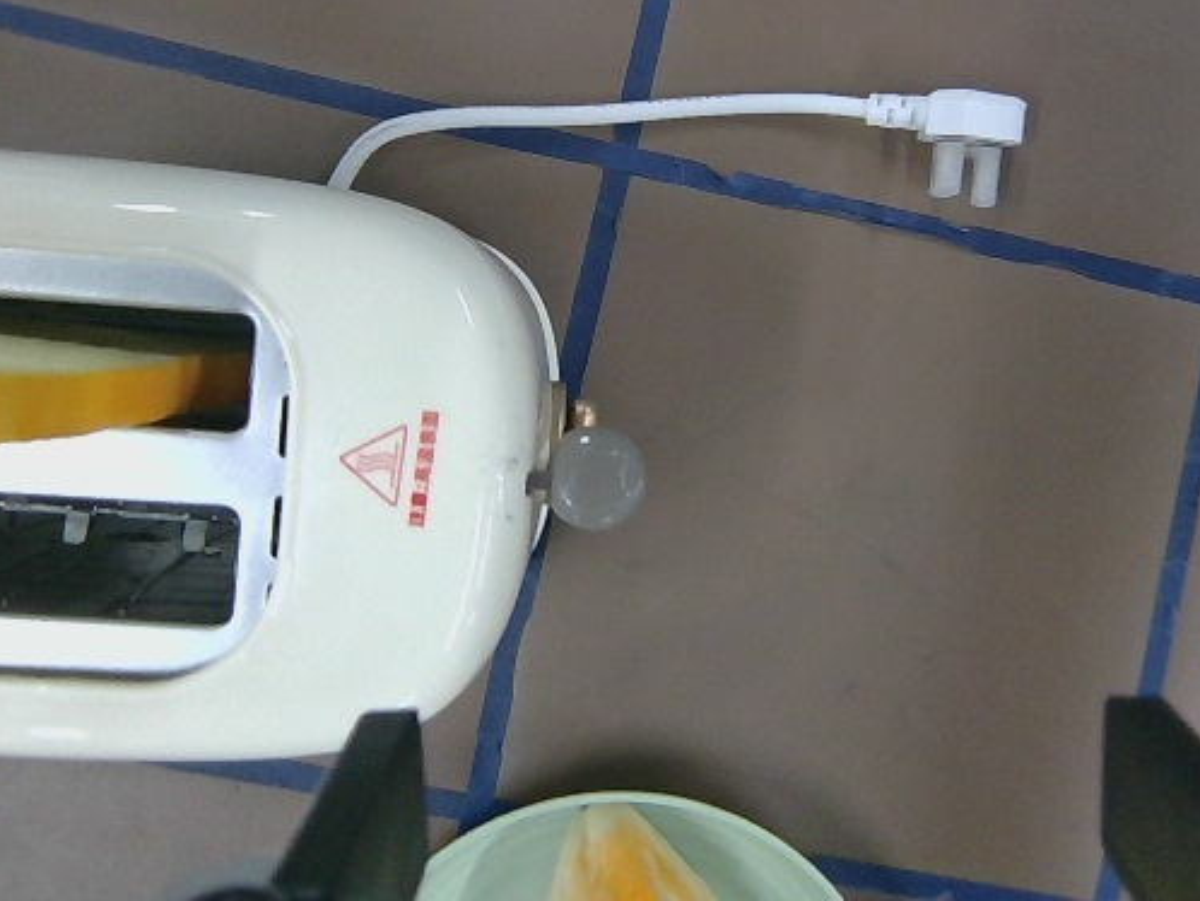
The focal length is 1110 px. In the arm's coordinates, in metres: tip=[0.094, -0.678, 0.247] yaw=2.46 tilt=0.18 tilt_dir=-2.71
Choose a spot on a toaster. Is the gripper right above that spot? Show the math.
Toaster: at (186, 492)
Going straight down, the gripper lands at: (654, 533)
Error right in the image ~ -0.109 m
Error up in the image ~ 0.030 m
Image right, in the arm's axes = (cos(yaw), sin(yaw)) = (cos(2.46), sin(2.46)) = (-0.777, 0.630)
Image up, in the arm's axes = (-sin(yaw), cos(yaw)) = (-0.630, -0.777)
Move = error right * image right + error up * image up = -0.109 * (-0.777, 0.630) + 0.030 * (-0.630, -0.777) = (0.066, -0.092) m
Goal = tip + move = (0.094, -0.678) + (0.066, -0.092) = (0.160, -0.770) m
Length of the move = sqrt(0.066**2 + (-0.092)**2) = 0.113 m
Lined up (within 0.02 m)? 0.113 >= 0.02, so no
